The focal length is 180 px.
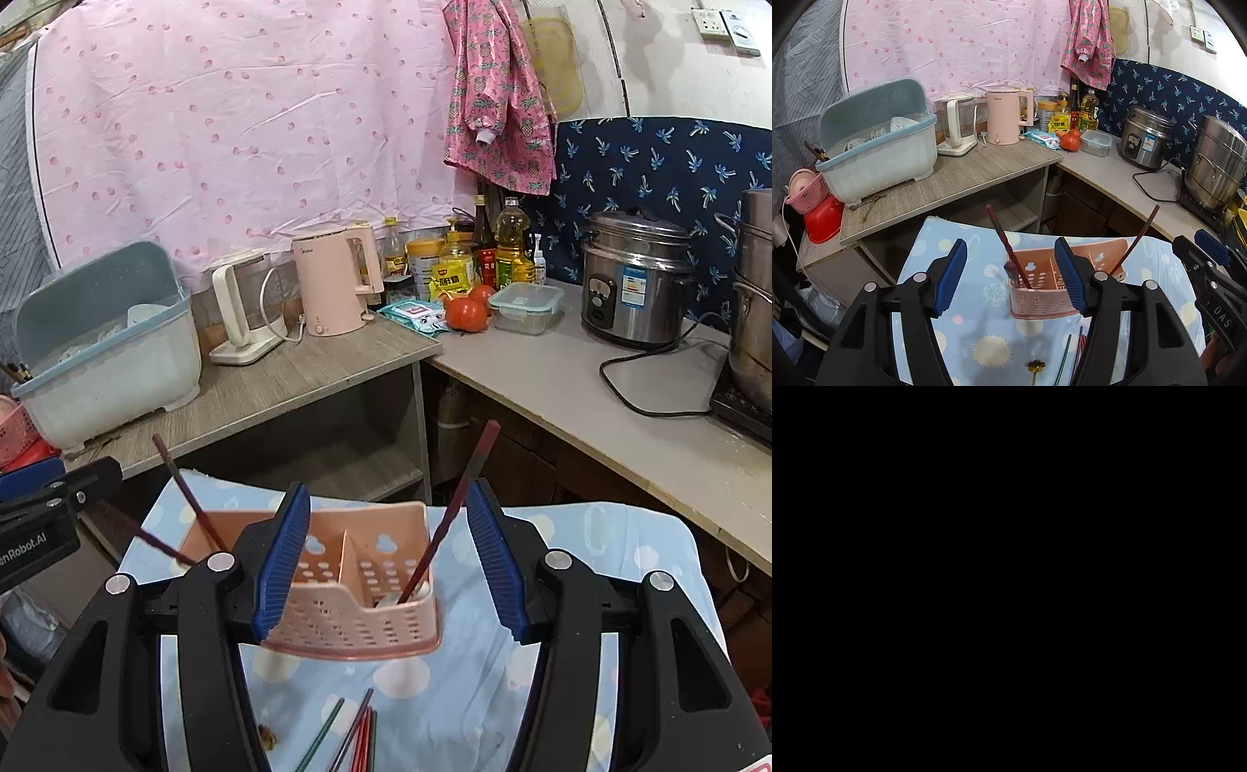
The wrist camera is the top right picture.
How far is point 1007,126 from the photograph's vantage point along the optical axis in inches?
27.90

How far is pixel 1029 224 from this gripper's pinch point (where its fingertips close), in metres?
0.803

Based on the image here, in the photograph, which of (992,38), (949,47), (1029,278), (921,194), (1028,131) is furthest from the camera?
(1028,131)

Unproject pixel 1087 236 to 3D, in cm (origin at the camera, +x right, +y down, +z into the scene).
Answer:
(39.7, 22.0, 84.8)

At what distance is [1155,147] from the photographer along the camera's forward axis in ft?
1.911

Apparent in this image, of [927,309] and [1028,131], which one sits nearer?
[927,309]

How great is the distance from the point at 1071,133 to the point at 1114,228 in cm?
47.9

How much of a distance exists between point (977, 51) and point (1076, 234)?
1023mm

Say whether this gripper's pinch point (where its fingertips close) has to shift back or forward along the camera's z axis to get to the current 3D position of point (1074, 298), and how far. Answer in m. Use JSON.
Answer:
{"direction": "back", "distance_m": 0.059}

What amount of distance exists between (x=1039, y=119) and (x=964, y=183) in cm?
58.7

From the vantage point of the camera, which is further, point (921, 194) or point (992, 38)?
point (992, 38)

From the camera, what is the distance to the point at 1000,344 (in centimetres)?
23.5

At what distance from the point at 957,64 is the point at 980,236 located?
2.214 feet

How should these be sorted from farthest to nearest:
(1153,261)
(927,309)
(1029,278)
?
(1153,261)
(1029,278)
(927,309)

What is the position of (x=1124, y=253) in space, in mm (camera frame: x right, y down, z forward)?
(185, 98, 241)

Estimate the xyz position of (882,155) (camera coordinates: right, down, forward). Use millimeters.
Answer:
(-341, -98, 392)

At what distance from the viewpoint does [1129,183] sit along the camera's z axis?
0.577 meters

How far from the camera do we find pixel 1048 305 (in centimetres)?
22.8

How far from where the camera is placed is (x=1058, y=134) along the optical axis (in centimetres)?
81.1

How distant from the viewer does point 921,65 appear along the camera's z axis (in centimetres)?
50.1

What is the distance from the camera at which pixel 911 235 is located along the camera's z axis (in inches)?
30.17

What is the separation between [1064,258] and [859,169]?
0.521 meters

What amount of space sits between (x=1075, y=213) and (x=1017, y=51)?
86.9 centimetres

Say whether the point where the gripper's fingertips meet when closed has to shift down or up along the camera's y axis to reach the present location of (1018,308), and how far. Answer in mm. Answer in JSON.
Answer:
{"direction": "down", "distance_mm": 148}

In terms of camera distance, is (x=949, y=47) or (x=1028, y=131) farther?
(x=1028, y=131)

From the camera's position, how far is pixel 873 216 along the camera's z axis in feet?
1.288

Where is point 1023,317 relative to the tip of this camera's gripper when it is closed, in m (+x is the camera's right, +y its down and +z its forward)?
(0.025, 0.190, 0.143)
